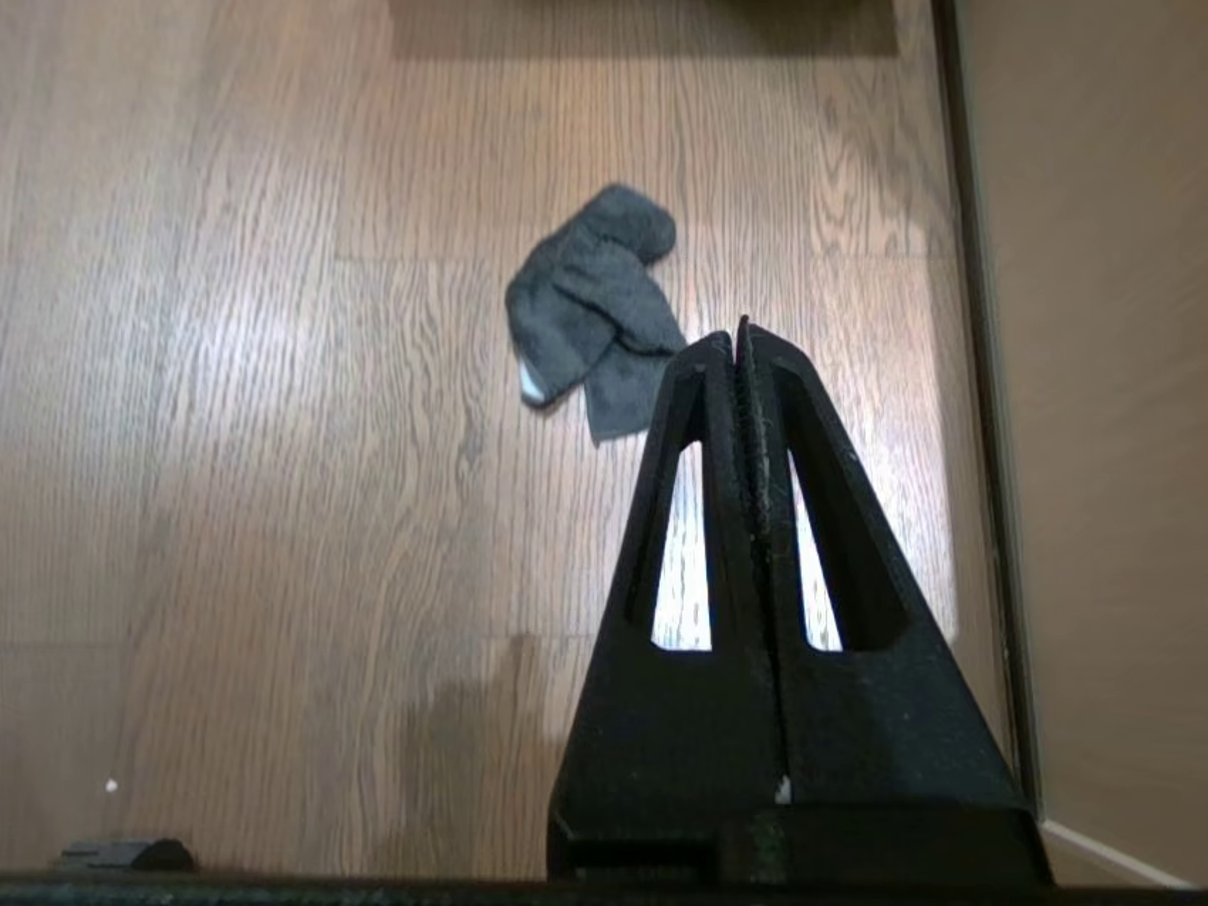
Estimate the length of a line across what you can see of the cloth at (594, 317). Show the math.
Physical size ≈ 18.8 cm
Opposite edges: (586, 205), (604, 440)
Apparent size = sqrt((604 - 586)^2 + (440 - 205)^2) = 236 px
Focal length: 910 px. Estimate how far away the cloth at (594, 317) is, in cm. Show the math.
Depth = focal length * physical size / apparent size = 910 * 18.8 / 236 = 72.5 cm
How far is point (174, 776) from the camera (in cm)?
62.4
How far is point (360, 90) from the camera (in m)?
0.771
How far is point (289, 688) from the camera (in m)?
0.640
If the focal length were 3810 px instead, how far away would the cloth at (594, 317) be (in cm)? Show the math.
Depth = focal length * physical size / apparent size = 3810 * 18.8 / 236 = 303.5 cm
